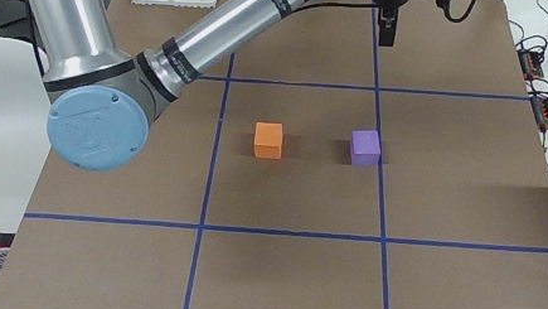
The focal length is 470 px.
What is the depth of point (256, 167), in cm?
109.8
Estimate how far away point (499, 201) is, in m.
1.05
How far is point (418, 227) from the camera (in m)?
1.02
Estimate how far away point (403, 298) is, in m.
0.94
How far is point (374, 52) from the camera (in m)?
1.31
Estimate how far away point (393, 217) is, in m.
1.03
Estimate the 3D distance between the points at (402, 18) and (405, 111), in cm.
33.2
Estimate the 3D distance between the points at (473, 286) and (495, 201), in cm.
20.8
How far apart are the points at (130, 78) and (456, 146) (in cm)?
82.0
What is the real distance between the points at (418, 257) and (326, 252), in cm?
19.4
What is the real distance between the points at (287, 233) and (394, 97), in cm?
45.8
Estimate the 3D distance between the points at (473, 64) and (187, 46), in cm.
85.8
